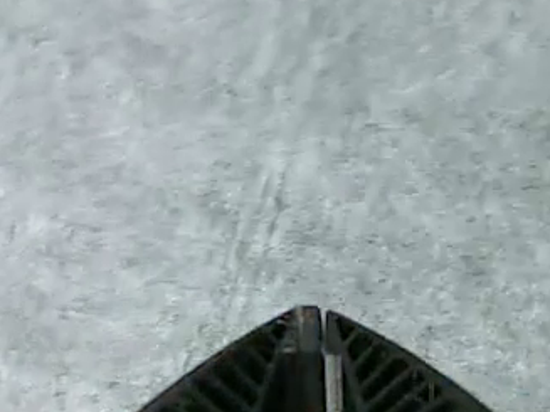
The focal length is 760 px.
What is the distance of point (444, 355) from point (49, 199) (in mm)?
144

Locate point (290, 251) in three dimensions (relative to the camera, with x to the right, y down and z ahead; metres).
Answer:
(0.005, 0.015, 0.259)

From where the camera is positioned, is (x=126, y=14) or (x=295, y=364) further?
(x=126, y=14)

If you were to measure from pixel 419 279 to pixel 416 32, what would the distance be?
0.268ft

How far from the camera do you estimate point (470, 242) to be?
0.819 feet

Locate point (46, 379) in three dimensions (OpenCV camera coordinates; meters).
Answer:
(-0.080, 0.061, 0.281)

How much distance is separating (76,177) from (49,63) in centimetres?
3.8

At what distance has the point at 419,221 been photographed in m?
0.250

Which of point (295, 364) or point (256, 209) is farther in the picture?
point (256, 209)

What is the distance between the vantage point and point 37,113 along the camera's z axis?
0.261m

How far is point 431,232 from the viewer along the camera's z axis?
0.822 ft

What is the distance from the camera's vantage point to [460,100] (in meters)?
0.240

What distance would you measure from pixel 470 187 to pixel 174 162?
3.87 inches

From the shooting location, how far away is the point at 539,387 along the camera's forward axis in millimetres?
256

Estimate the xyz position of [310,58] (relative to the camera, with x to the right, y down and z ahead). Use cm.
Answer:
(1.1, -4.7, 24.4)

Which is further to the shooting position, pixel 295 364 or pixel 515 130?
pixel 515 130

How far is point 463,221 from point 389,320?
43mm

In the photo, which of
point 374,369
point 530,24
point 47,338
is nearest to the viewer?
point 374,369

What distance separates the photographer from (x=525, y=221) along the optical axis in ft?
0.805

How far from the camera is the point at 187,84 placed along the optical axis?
0.252m

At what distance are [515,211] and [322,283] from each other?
69mm

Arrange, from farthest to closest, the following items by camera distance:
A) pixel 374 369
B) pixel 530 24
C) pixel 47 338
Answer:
pixel 47 338
pixel 530 24
pixel 374 369

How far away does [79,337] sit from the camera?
0.906 feet
